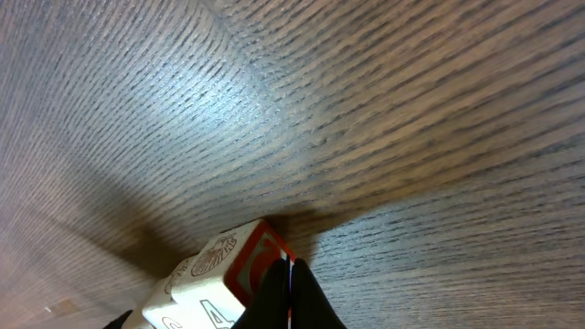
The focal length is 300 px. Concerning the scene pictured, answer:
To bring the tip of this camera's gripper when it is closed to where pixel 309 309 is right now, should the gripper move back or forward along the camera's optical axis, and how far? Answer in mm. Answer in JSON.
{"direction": "back", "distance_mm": 33}

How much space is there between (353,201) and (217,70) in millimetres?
55

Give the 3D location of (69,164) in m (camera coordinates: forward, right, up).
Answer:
(0.142, -0.106, -0.001)

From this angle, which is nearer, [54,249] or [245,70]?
[245,70]

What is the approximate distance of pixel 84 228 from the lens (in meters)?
0.171

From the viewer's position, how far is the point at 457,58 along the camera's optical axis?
6.1cm

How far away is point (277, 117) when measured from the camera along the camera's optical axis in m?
0.085

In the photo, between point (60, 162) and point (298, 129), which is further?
point (60, 162)

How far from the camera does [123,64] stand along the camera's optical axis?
0.096m

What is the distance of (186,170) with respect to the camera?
0.363ft

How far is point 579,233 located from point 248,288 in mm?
86

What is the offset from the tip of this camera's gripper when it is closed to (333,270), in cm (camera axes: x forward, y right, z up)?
(1.4, 1.6, -0.4)

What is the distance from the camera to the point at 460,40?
5.9 cm

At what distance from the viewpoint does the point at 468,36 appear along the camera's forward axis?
0.058 metres

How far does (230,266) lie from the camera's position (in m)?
0.090

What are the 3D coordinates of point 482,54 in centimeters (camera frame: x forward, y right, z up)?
(5.9, 3.9, 2.2)

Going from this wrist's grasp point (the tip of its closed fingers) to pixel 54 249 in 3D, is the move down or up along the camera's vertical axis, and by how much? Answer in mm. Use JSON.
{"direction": "down", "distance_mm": 27}

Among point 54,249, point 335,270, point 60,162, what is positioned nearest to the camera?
point 335,270

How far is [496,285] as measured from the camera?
0.281ft

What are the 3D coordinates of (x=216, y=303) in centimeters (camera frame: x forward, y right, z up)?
(9.2, -2.3, -4.4)

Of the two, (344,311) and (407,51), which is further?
(344,311)

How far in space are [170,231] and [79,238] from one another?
0.087 metres

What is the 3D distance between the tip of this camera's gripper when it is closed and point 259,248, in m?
0.013

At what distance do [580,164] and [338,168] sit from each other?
5.3 cm

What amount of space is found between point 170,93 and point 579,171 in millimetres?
108

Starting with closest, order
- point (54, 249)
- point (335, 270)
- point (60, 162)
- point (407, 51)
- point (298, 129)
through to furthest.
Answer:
1. point (407, 51)
2. point (298, 129)
3. point (335, 270)
4. point (60, 162)
5. point (54, 249)
